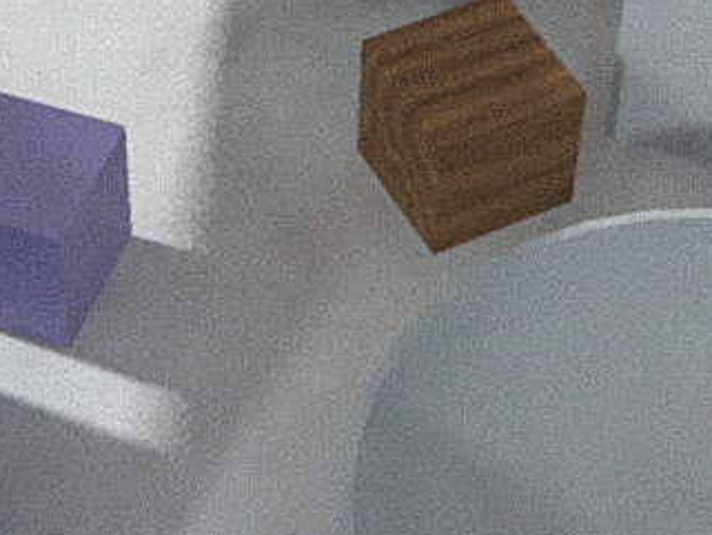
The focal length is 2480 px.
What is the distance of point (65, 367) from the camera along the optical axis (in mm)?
656

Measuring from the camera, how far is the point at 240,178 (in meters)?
0.702

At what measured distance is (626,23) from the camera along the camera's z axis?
2.237 ft

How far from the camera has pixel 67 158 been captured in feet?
2.120

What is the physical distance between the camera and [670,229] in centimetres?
63.1

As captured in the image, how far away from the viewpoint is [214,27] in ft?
2.435

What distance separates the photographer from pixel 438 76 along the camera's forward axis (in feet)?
2.190
